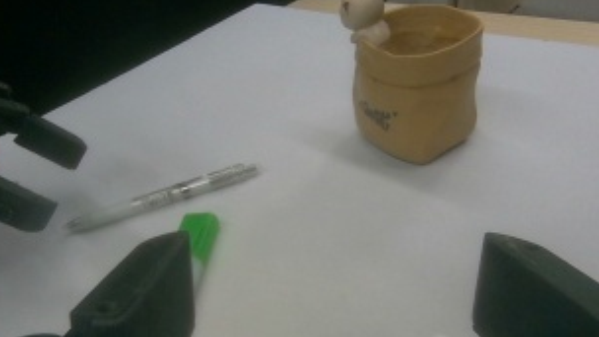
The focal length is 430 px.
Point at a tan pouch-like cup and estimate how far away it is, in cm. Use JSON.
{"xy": [416, 75], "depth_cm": 24.2}
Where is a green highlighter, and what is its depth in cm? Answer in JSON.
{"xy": [201, 223], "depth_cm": 27.0}
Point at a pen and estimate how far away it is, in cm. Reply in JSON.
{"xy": [207, 184], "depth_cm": 31.2}
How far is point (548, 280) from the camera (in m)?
0.076
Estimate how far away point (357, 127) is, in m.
0.319
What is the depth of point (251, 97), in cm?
40.4
